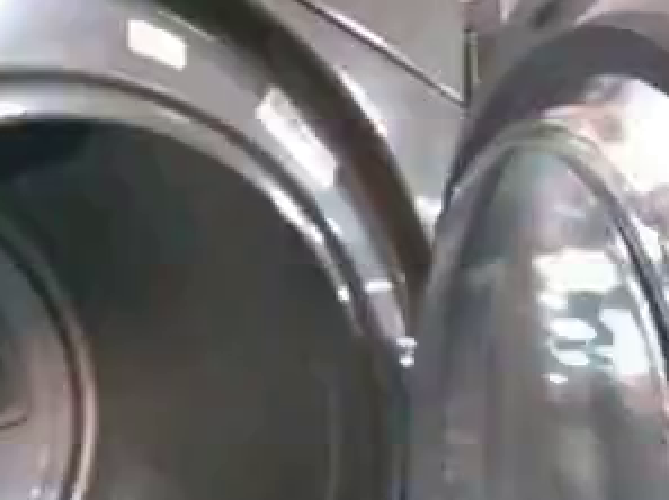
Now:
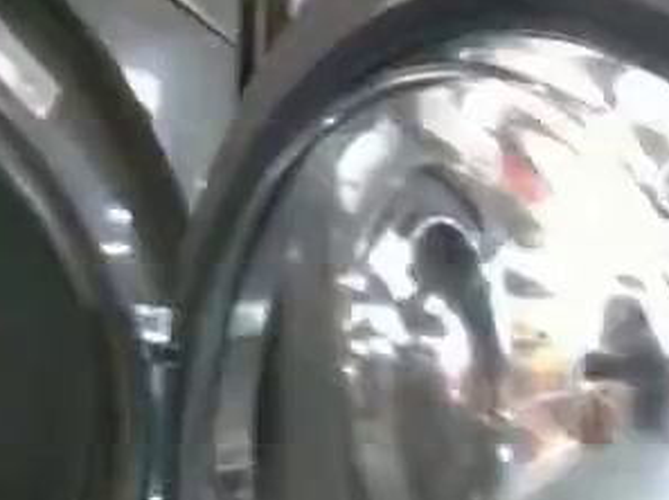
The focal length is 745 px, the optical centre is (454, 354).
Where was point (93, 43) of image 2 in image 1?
[361, 123]
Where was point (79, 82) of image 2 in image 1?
[350, 155]
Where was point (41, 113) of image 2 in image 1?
[326, 184]
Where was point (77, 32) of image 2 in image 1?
[352, 116]
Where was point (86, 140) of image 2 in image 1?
[357, 202]
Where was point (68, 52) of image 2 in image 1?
[341, 132]
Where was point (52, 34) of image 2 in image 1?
[334, 120]
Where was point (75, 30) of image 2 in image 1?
[351, 114]
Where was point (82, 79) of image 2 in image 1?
[352, 153]
